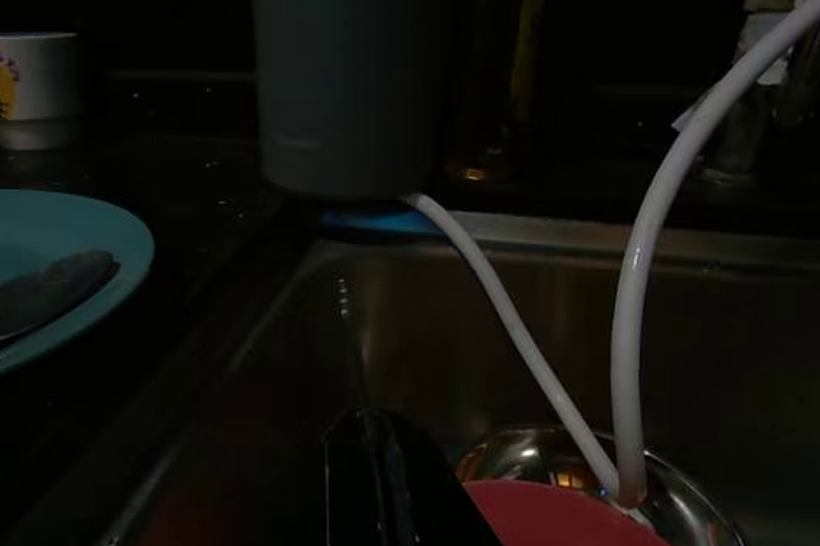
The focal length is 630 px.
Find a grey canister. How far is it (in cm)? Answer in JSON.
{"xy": [348, 38], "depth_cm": 33.8}
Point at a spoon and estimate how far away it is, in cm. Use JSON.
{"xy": [17, 305], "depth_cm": 22.5}
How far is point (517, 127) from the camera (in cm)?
40.4
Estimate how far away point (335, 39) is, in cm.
33.9
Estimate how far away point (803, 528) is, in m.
0.397
